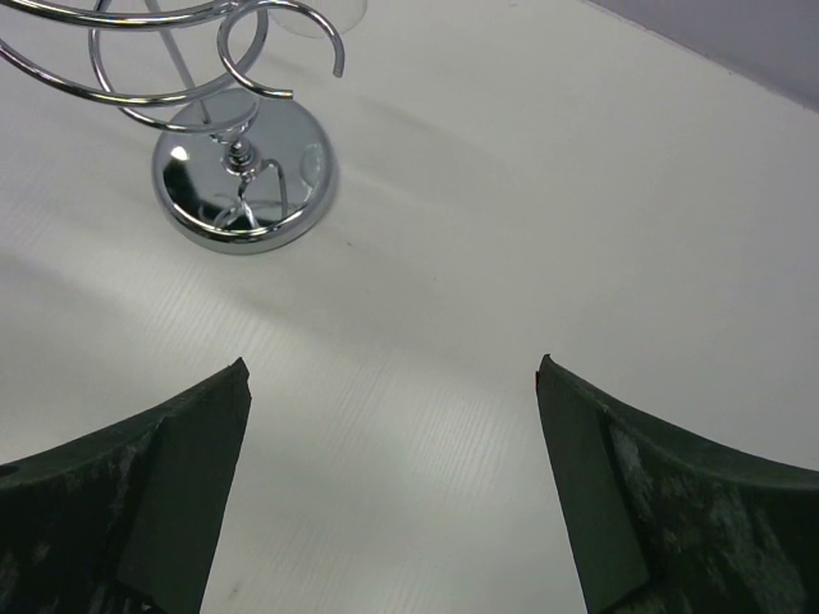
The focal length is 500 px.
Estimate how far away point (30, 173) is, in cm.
40.3
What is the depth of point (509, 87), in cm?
47.6
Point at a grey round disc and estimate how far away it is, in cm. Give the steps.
Pixel: (197, 191)
Edges: (165, 208), (332, 153)
Span in pixels = √((332 − 165)² + (208 − 153)²) = 176 px
Actual span ≈ 13.9 cm
Distance from the camera = focal length × actual span / span in pixels = 500 × 13.9 / 176 = 39.5 cm
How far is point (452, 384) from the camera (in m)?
0.395
